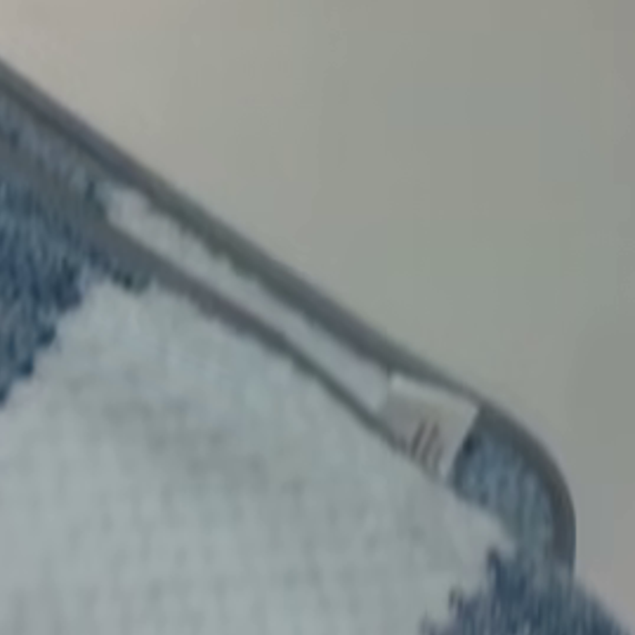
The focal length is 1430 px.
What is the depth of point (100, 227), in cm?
31.3
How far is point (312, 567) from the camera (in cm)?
28.6
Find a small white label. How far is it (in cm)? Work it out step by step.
Position in the image: (430, 419)
Endpoints: (384, 406), (463, 443)
Apparent span = √((463 − 384)² + (443 − 406)²) = 87 px
Physical span ≈ 2.0 cm
Distance from the camera = focal length × physical span ÷ apparent span = 1430 × 2.0 ÷ 87 = 32.9 cm
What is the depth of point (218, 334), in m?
0.300
